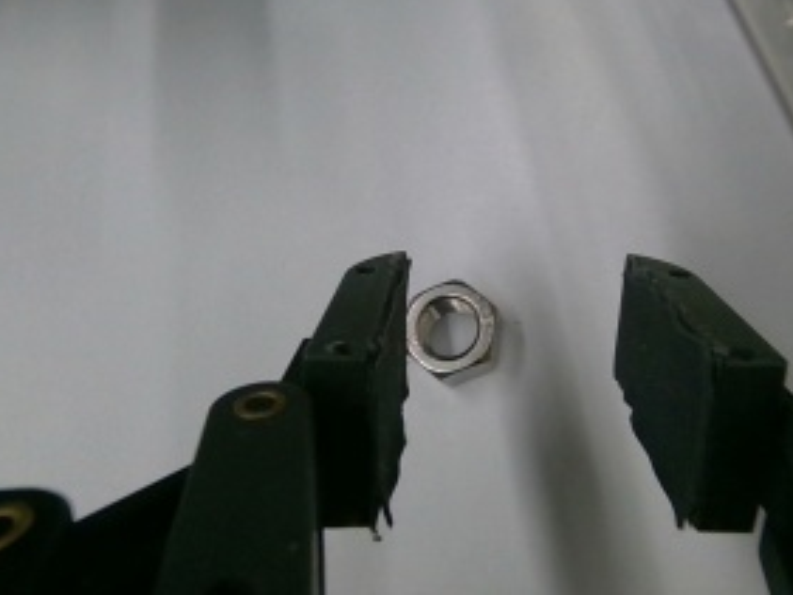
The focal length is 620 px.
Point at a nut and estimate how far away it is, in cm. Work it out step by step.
Location: (452, 297)
Endpoints: (451, 283), (451, 379)
Apparent span = 379 − 283 = 96 px
True span ≈ 2.2 cm
Depth = focal length × true span / apparent span = 620 × 2.2 / 96 = 14.2 cm
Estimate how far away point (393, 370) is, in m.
0.083
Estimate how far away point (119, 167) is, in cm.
18.9
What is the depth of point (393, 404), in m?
0.082
